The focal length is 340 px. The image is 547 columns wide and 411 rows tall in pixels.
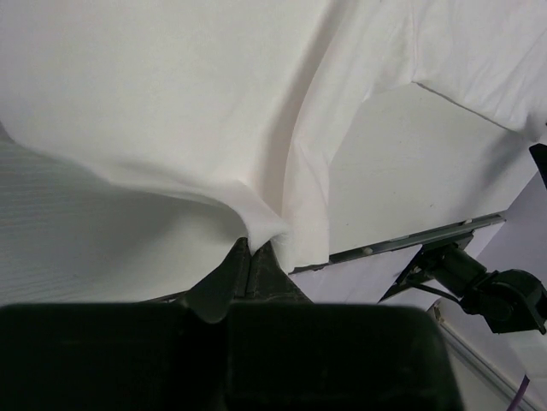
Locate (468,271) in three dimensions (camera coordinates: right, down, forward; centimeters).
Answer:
(29.7, 9.1, 48.9)

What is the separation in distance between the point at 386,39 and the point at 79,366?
20.8cm

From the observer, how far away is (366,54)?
0.18 m

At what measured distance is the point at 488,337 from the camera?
73.4cm

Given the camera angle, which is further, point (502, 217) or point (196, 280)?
point (502, 217)

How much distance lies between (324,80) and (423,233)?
0.35 meters

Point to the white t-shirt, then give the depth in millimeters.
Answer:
(170,111), 143 millimeters

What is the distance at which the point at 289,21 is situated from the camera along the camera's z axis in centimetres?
15.0

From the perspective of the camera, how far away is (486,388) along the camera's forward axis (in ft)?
2.41

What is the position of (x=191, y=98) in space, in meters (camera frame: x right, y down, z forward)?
(-0.033, -0.048, 0.146)

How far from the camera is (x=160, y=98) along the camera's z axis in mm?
137

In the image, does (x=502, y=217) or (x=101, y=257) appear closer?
(x=101, y=257)

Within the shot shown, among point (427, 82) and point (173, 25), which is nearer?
point (173, 25)

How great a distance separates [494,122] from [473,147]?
0.107 feet

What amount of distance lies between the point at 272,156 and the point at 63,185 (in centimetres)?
10.6

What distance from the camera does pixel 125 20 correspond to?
4.49 inches

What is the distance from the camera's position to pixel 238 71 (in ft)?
0.49

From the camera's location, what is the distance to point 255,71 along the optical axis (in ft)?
0.51
